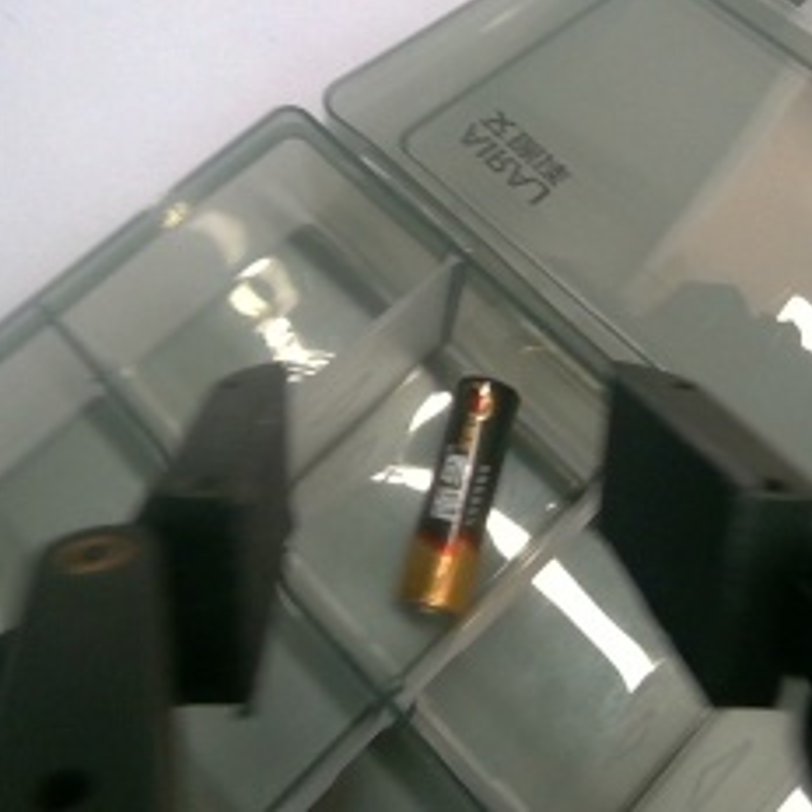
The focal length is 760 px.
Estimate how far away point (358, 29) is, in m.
0.214
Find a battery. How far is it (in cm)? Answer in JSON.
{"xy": [474, 449], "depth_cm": 15.7}
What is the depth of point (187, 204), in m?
0.155
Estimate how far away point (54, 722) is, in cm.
4.9
